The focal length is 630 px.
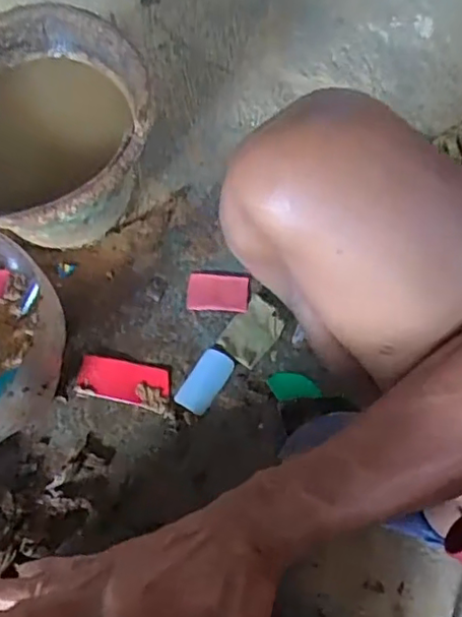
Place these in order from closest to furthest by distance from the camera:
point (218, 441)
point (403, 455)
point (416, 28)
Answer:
1. point (403, 455)
2. point (218, 441)
3. point (416, 28)

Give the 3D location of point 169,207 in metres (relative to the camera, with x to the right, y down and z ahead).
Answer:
(-0.078, -0.124, 0.797)

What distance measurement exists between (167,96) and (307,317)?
55.9cm

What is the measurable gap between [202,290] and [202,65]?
360mm

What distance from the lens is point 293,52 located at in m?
0.916

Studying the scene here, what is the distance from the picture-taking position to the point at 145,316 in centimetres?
75.4

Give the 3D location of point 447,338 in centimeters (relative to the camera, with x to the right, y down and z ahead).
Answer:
(12.2, 1.8, 36.2)

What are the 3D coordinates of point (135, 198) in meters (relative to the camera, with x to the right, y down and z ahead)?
(-0.121, -0.137, 0.803)

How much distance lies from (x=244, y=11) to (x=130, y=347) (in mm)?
522

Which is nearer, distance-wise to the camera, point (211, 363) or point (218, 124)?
point (211, 363)

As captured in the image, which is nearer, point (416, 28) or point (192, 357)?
point (192, 357)

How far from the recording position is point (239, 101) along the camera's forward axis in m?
0.877

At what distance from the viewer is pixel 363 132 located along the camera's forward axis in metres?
0.355

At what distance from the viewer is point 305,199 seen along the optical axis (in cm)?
34.7

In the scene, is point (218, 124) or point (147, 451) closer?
point (147, 451)

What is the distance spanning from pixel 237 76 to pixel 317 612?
2.265 feet

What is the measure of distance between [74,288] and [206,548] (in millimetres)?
496

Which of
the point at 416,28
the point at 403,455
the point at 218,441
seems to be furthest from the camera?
the point at 416,28

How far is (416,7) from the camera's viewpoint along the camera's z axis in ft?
3.018

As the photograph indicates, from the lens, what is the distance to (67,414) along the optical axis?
2.326 feet

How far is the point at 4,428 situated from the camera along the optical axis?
0.603 metres

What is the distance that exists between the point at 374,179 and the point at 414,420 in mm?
132

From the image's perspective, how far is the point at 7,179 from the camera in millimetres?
778
